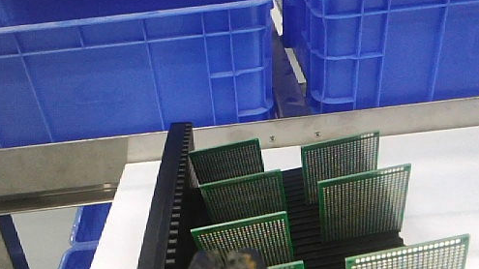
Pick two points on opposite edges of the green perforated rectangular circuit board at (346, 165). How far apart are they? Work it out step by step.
Real size ≈ 6.1 cm
Edges: (302, 175), (376, 160)
Size in pixels = √((376 − 302)² + (175 − 160)²) = 76 px
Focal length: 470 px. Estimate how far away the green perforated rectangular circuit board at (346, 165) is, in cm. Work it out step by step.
Depth = focal length × real size / size in pixels = 470 × 6.1 / 76 = 37.7 cm
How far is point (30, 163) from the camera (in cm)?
59.7
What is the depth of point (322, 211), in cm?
33.9
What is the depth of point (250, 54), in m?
0.541
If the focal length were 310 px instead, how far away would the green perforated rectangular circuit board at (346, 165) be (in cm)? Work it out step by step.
Depth = focal length × real size / size in pixels = 310 × 6.1 / 76 = 24.9 cm
